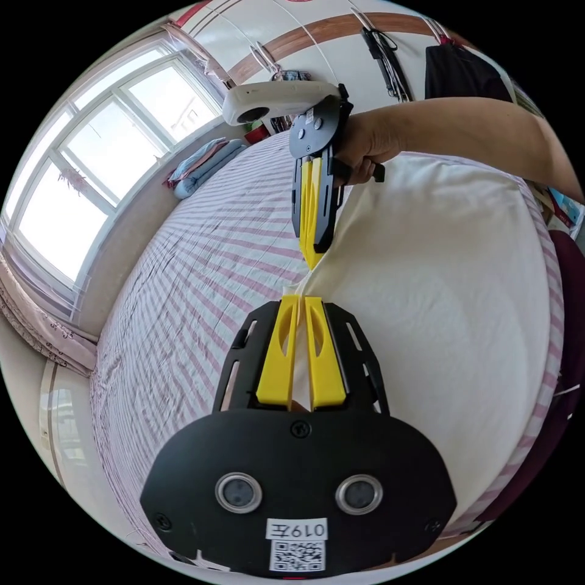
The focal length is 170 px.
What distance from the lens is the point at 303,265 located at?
0.41m

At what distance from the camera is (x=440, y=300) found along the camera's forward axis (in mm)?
239

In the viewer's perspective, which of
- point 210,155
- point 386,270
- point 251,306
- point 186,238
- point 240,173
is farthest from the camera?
point 210,155

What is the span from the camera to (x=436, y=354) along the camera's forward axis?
209 millimetres

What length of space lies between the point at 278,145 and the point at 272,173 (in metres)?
0.70

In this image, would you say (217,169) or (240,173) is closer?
(240,173)

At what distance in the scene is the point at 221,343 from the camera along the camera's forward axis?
1.421ft

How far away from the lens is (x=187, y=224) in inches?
43.31

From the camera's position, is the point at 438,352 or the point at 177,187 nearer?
the point at 438,352

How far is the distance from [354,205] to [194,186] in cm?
220.1

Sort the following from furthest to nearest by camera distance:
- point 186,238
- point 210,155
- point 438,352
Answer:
point 210,155 > point 186,238 > point 438,352

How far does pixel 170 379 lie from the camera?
0.48m

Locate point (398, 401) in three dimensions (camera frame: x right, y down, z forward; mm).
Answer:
(162, 163, 207)

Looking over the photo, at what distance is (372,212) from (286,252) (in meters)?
0.25

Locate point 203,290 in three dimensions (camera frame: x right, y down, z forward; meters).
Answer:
(-0.338, -0.020, 0.583)

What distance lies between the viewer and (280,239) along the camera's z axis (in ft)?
1.68

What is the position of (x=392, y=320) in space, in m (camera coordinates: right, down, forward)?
(0.168, 0.042, 0.266)

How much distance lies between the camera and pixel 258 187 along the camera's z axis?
0.81 meters

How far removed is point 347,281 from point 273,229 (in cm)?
34.9

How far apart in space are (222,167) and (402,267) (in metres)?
2.41

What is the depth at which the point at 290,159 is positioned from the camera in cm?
84.9

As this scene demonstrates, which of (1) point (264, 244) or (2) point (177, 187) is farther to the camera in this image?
(2) point (177, 187)

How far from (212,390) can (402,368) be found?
44.8 cm
